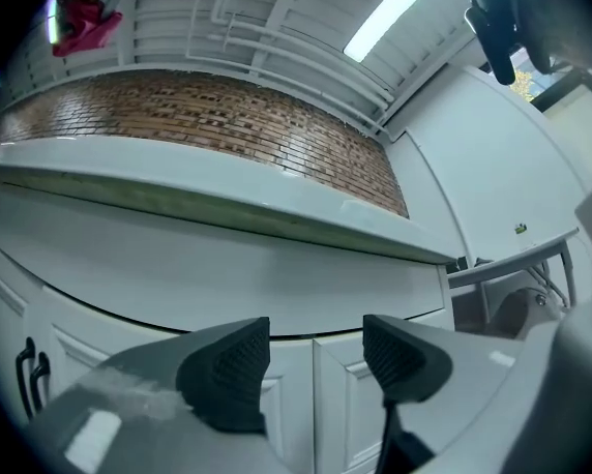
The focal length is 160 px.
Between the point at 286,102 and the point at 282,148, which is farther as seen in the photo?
the point at 286,102

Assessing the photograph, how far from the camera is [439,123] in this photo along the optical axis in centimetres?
93.8

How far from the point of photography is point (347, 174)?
1.05 meters

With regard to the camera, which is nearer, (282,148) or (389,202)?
(282,148)

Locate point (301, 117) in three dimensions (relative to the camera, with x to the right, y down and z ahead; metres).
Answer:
(0.029, -1.025, 1.143)

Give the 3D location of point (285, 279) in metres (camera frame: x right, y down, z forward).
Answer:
(-0.010, 0.040, 0.141)

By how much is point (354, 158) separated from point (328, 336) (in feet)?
4.50

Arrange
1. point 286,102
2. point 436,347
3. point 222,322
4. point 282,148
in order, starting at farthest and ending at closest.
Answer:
1. point 286,102
2. point 282,148
3. point 222,322
4. point 436,347

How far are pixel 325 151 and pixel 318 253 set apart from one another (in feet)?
3.69

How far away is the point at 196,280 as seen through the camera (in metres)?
0.12

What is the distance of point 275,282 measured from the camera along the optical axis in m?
0.14

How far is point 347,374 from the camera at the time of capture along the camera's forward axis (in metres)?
0.12

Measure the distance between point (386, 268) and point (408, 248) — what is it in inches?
1.59

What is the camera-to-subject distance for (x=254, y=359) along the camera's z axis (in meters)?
0.08

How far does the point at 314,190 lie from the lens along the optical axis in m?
0.14

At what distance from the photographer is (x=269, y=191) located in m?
0.12

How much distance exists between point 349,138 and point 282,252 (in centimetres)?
159.2

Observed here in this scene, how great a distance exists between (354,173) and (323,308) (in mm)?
1178

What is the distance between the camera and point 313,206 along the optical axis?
0.428 ft

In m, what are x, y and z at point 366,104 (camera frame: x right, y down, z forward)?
(0.865, -1.712, 1.501)

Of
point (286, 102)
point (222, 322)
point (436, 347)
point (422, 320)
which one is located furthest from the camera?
point (286, 102)

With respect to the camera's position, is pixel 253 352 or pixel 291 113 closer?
pixel 253 352

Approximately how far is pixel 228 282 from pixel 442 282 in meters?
0.38
